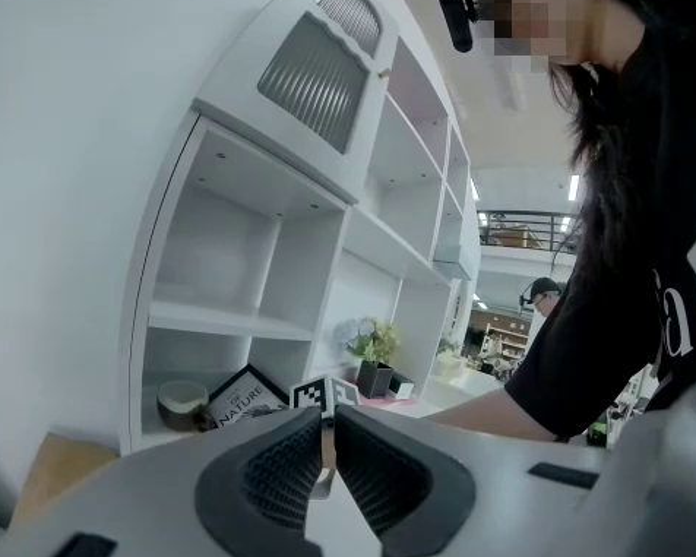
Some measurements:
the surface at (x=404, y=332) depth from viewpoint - 102.0 cm
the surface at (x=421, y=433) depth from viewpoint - 7.2 cm
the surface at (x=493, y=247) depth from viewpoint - 404.4 cm
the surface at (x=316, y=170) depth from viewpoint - 33.2 cm
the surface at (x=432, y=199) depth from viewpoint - 76.0 cm
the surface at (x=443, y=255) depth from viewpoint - 72.8 cm
